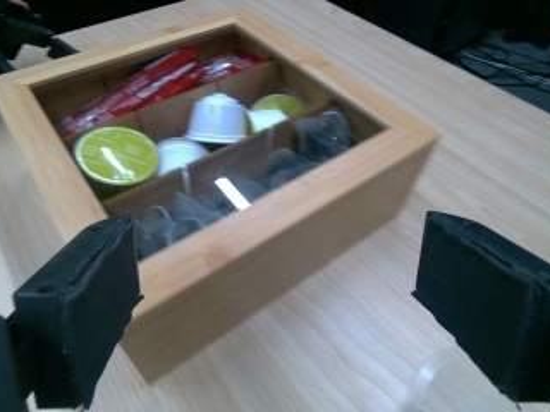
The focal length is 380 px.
In reality, the cup seen at (219, 124) is 4.0 cm wide.
The lid seen at (117, 153) is approximately 5.2 cm in width.
Measured from the camera, the cup seen at (219, 124) is 27.3 cm away.
